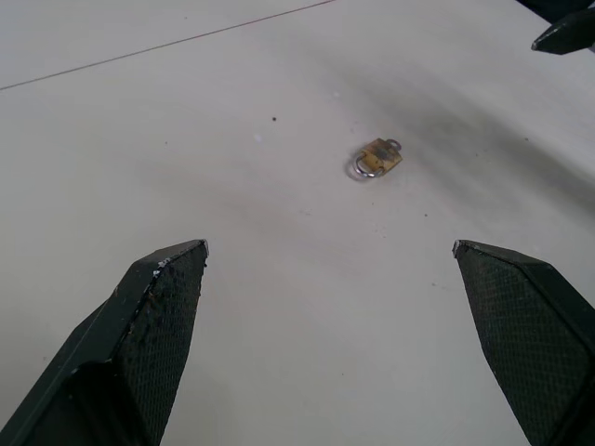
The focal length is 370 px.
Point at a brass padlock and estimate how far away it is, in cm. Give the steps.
Pixel: (378, 159)
Edge pixels: (365, 145), (386, 173)
Size in the image = sqrt((386 - 365)**2 + (173 - 145)**2) = 35 px
Real size ~ 2.4 cm
Depth = focal length * real size / size in the image = 370 * 2.4 / 35 = 25.4 cm
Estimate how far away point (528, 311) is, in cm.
7.0
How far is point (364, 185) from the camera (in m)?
0.231
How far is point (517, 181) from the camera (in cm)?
27.4
